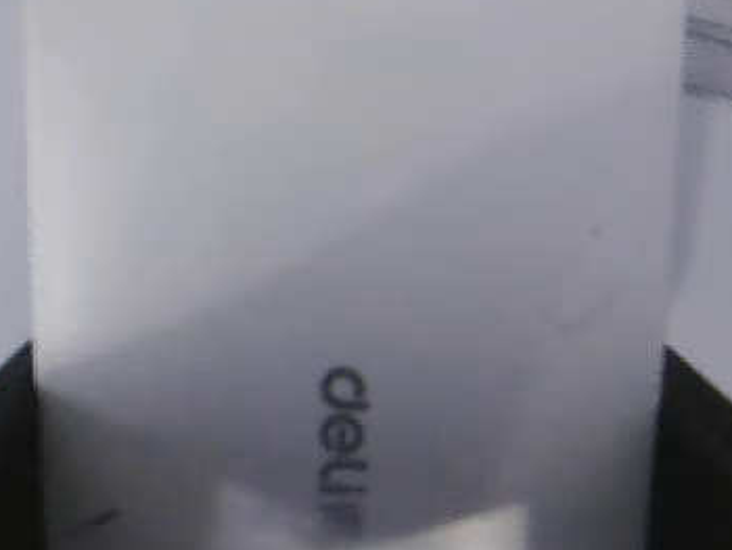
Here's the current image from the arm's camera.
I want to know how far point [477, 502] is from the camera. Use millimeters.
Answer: 104 mm.
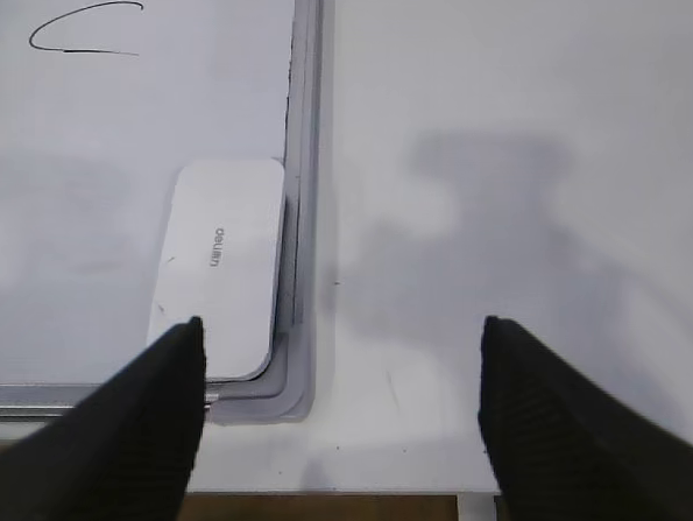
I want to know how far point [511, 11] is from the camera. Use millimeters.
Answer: 436 mm.
